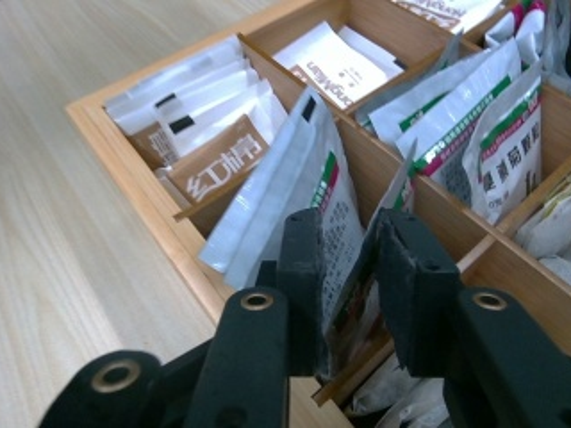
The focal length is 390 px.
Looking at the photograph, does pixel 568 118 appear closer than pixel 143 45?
Yes

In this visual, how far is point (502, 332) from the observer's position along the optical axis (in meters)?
0.057

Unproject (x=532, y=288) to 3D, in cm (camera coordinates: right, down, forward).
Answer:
(7.4, 2.2, 11.0)

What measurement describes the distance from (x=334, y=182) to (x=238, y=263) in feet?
0.142

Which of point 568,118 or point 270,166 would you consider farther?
point 568,118

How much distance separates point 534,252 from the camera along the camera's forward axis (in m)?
0.144

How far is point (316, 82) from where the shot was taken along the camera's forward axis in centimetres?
18.9

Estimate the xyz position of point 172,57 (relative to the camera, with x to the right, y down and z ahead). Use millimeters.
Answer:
(-49, -69, 174)

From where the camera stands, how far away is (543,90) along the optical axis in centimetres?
14.3

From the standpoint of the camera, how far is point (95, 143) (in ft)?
0.493

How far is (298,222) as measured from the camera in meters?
0.093

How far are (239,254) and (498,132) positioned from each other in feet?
0.325

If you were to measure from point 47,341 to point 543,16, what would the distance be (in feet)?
0.893

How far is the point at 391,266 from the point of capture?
0.276 feet

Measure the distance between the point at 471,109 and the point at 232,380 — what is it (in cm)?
12.2

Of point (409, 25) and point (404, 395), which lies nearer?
point (404, 395)

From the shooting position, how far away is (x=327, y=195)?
12.5cm

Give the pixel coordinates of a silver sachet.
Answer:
[316, 191]
